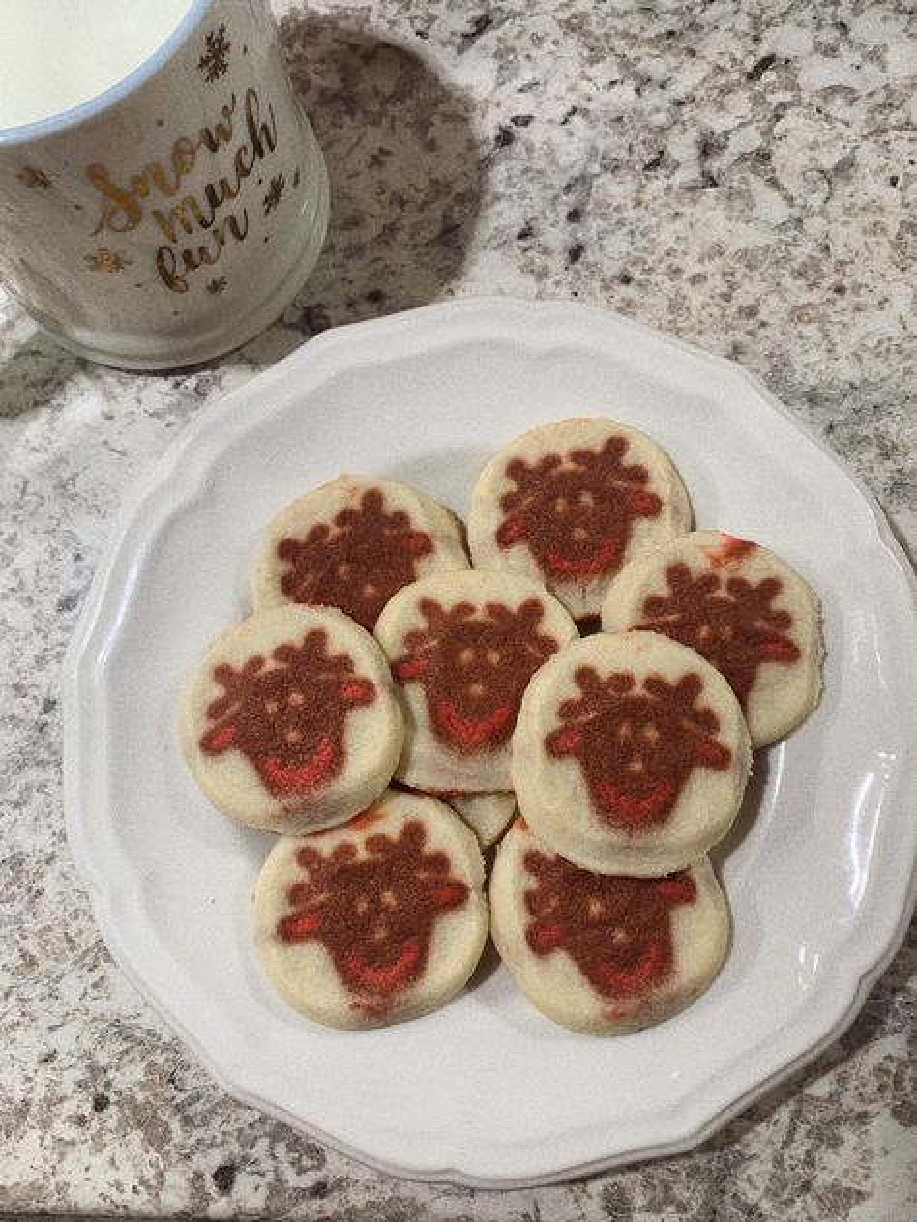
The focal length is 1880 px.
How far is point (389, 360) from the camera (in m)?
0.49
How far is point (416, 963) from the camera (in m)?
0.46
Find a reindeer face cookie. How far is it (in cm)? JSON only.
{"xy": [629, 755], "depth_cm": 45.2}
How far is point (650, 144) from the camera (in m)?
0.54
